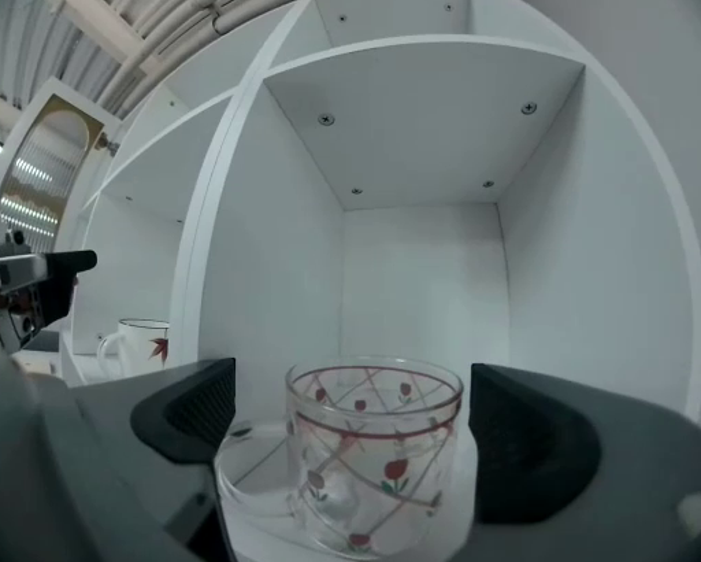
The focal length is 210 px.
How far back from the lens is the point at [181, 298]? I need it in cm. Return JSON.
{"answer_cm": 9}
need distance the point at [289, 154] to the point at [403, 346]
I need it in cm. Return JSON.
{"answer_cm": 29}
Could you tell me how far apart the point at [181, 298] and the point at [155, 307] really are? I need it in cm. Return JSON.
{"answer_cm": 44}
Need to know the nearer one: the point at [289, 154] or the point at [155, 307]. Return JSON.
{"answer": "point at [289, 154]"}
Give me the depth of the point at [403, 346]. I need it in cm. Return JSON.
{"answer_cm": 30}
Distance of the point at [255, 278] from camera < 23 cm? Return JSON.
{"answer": true}
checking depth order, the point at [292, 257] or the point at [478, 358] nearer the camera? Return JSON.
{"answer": "point at [292, 257]"}
